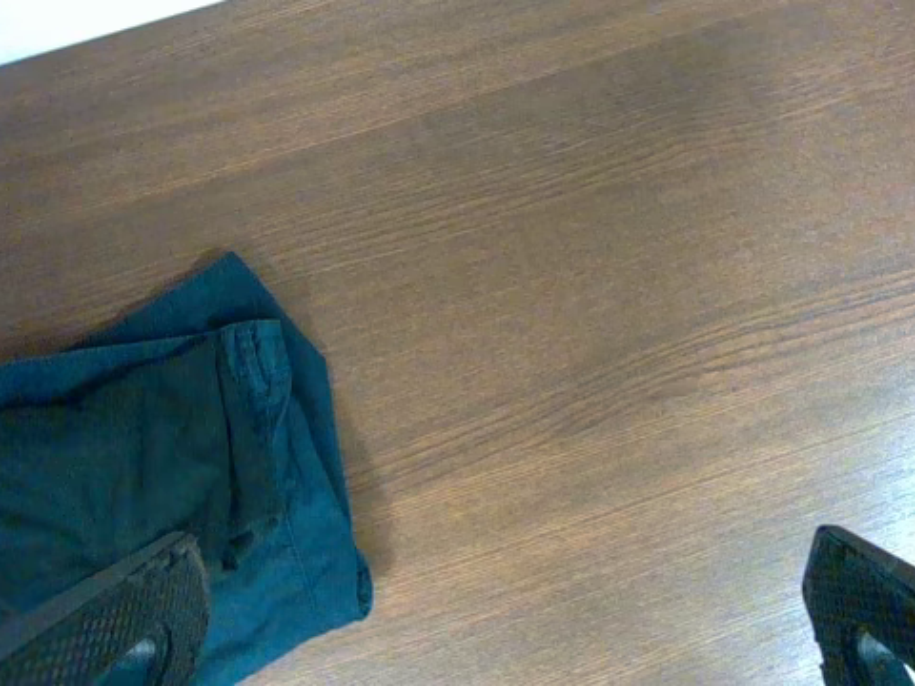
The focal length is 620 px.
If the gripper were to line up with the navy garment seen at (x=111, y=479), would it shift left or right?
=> Left.
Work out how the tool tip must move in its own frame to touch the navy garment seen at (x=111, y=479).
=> 25.0 cm to the left, 17.3 cm down, 23.6 cm forward.
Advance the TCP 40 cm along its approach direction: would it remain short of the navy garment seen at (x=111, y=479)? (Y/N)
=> N.
